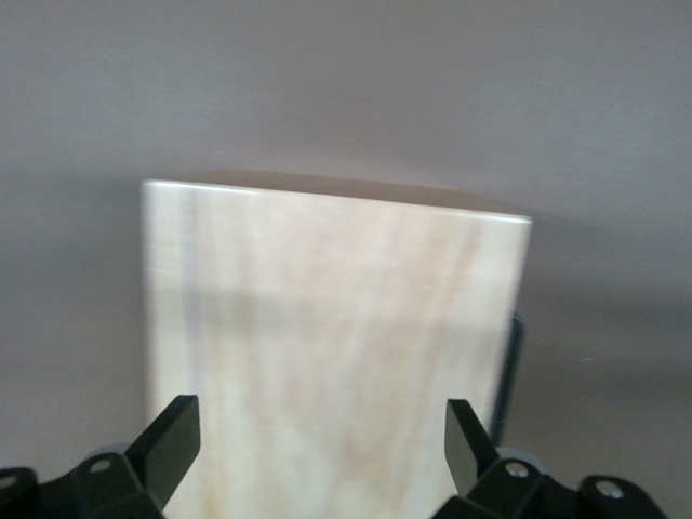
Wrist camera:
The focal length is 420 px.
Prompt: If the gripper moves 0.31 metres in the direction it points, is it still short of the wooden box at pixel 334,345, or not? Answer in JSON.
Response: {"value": false}

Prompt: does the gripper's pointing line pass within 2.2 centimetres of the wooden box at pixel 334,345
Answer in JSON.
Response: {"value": true}

